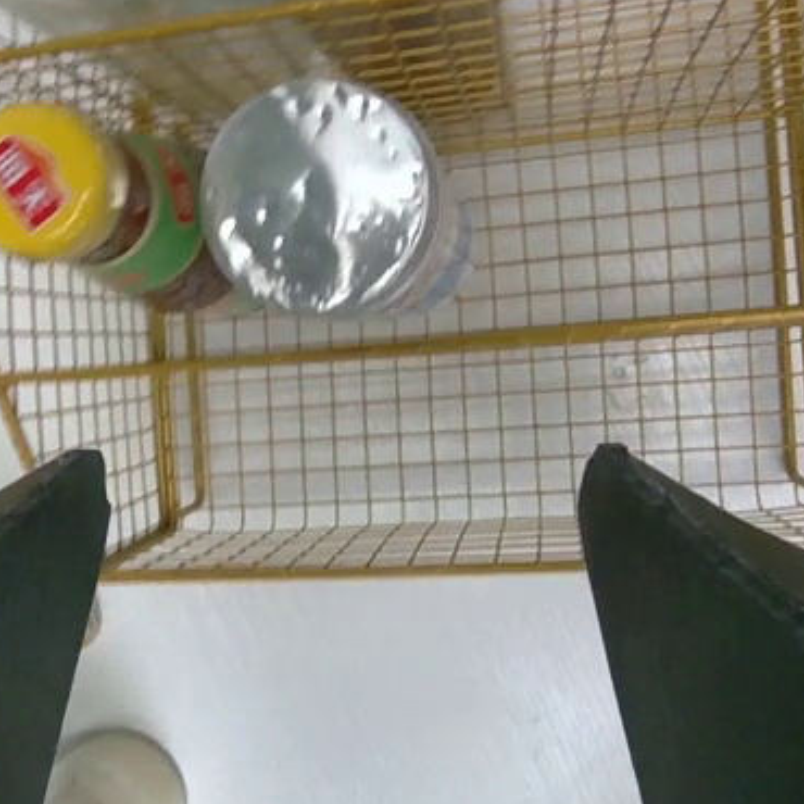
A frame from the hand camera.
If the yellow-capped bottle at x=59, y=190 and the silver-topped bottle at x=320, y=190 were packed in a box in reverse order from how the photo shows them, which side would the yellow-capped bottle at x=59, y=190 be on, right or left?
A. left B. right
B. right
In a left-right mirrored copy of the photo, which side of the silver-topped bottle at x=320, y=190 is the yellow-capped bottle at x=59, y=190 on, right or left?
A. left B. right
B. right
